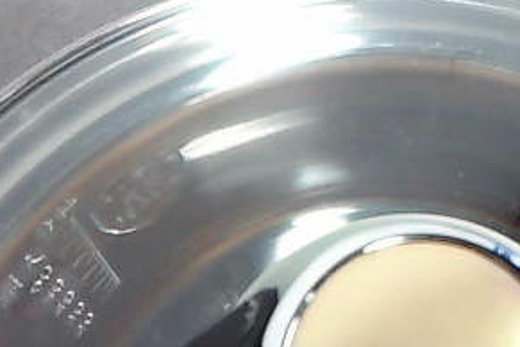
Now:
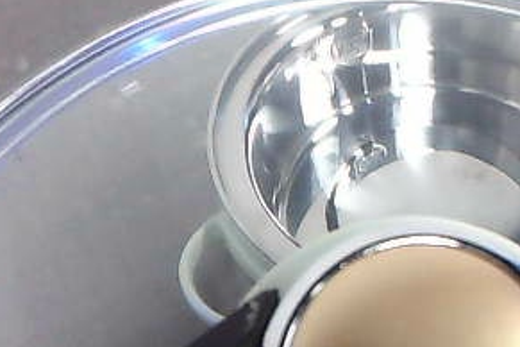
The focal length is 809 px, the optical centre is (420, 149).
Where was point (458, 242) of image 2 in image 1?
moved
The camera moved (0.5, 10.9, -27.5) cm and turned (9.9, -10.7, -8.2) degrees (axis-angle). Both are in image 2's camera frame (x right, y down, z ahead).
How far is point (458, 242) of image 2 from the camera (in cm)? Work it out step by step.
In image 1: it moved, so can't triangulate
Depth by eye ≈ 11.5 cm
